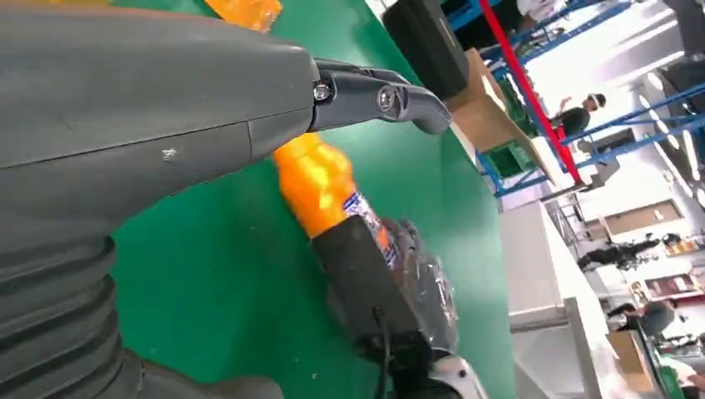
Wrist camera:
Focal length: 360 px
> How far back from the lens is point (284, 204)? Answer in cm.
Somewhere near 34.8 cm.
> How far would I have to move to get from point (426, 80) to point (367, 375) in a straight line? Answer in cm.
Straight line: 64.2 cm.
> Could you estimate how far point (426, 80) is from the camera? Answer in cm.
Estimated at 79.3 cm.
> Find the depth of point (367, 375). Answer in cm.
Roughly 34.9 cm.
